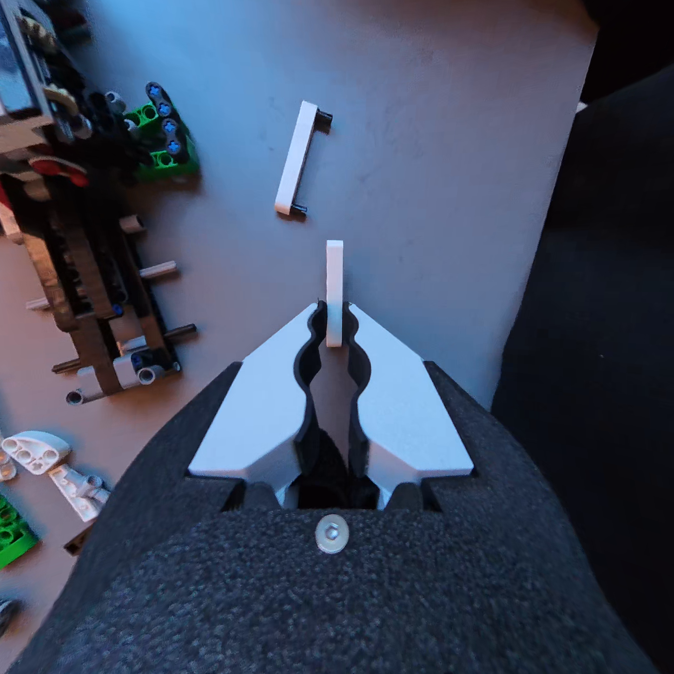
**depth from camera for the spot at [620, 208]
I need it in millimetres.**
It's roughly 140 mm from the lens.

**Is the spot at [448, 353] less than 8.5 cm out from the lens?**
No

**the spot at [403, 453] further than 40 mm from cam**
Yes

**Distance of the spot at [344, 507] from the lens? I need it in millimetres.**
The depth is 160 mm.

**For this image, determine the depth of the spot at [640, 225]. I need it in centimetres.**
Looks like 13.1 cm.

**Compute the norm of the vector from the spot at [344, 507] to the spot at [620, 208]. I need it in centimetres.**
Around 21.1 cm, point to point.

